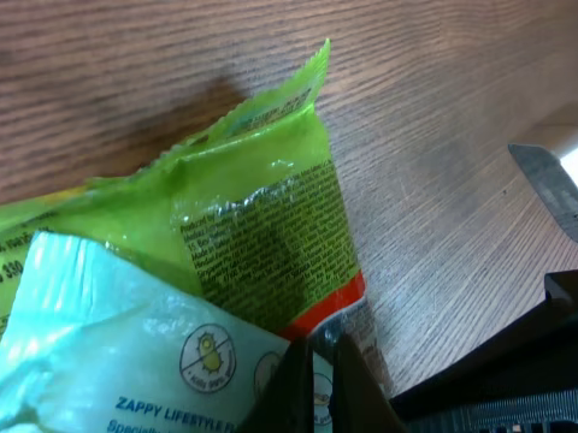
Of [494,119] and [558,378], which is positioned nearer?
[558,378]

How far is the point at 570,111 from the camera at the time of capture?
0.103m

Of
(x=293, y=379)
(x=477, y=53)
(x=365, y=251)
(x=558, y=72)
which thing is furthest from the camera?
(x=558, y=72)

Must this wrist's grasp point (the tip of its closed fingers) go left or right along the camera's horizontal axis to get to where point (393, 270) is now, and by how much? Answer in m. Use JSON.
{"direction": "right", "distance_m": 0.040}

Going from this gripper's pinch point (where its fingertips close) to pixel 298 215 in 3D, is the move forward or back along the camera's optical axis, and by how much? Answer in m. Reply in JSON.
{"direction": "forward", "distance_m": 0.020}

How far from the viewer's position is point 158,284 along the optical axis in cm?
9.0

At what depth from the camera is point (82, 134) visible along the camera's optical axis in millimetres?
103

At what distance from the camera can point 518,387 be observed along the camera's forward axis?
103 mm

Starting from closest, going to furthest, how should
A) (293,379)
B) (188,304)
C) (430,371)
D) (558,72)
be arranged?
(293,379) < (188,304) < (430,371) < (558,72)

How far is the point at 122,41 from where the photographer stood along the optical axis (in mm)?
109

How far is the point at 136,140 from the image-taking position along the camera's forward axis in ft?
0.364

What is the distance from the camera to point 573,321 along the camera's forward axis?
0.364 feet

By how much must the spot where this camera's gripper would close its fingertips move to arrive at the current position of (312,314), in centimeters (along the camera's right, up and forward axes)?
(-0.1, 0.5, 2.1)

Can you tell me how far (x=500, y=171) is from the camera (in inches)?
9.73

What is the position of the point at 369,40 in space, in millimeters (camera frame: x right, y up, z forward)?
(36, 78, 170)

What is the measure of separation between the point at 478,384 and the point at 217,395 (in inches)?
3.02

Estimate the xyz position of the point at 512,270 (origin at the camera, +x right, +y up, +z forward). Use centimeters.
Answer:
(15.3, -3.7, 25.4)

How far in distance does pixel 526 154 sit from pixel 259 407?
0.101 meters

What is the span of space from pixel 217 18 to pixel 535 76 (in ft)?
0.906

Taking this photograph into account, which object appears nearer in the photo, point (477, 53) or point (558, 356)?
point (558, 356)

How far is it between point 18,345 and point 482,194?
0.761 feet

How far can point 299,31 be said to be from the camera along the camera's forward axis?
5.77 inches

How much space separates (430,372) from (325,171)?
131 millimetres

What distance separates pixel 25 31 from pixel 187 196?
53 millimetres

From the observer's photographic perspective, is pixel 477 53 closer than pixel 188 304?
No

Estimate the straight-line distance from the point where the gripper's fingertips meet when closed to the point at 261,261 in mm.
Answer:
29

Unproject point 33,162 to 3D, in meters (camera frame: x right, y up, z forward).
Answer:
(-0.060, 0.013, 0.097)
